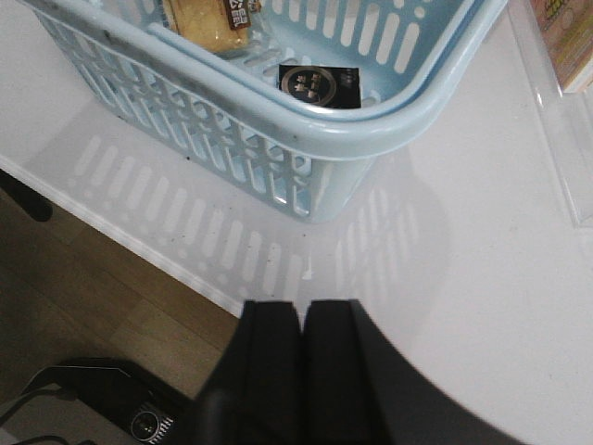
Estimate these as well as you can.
Determine whether the surface at <148, 64> is positioned at a distance of less than 110 mm from the camera. Yes or no?
No

Determine whether the surface at <273, 102> is positioned at a distance of less than 90 mm from the camera. Yes or no?
No

Determine whether the surface at <205, 404> is positioned at a distance of less than 100 mm from the camera. Yes or no?
Yes

Determine whether the surface at <63, 341> is positioned at a distance of less than 500 mm from the camera. Yes or no?
No

Determine whether the surface at <359, 197> is positioned at a distance of less than 200 mm from the camera. Yes or no?
No

Determine whether the surface at <491, 248> is positioned at a distance of less than 230 mm from the camera. Yes or no?
No

Estimate the camera's range to the surface at <103, 333>. [millimeters] No need to be exact.
Roughly 1099 mm

